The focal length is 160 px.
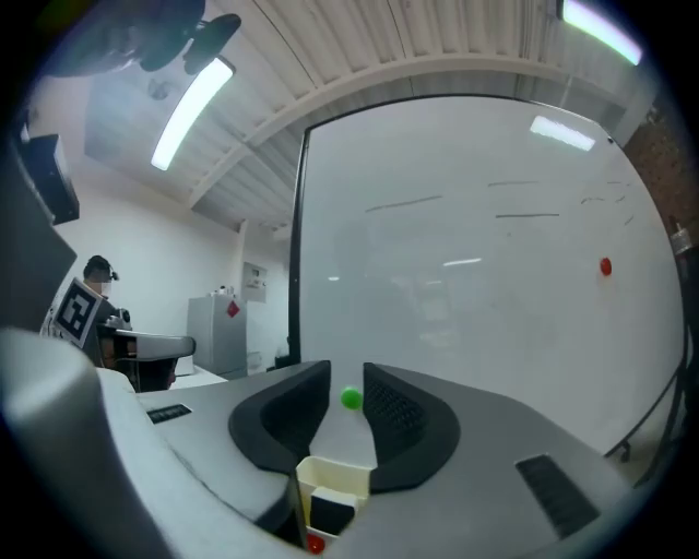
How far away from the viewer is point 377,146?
0.31 meters

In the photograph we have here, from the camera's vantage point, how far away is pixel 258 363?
2544mm

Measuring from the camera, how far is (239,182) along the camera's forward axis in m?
2.02

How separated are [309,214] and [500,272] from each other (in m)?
0.35

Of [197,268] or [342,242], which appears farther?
[197,268]

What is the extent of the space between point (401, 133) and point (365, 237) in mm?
285

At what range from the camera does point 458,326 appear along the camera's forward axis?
19.4 centimetres

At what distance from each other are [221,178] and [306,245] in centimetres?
275.1

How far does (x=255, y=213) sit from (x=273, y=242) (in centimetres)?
80.1

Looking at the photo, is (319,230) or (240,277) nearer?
(319,230)

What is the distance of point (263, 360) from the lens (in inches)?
104.86

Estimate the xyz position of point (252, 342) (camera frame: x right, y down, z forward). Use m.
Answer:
(-1.691, 1.115, 2.559)

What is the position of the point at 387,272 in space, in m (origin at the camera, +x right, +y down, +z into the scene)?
(0.056, -0.010, 0.243)

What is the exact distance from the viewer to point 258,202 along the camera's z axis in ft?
8.19

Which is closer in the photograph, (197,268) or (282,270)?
(197,268)

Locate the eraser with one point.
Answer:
(332, 511)

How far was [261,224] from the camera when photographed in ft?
10.14

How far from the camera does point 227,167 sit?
150.6 centimetres
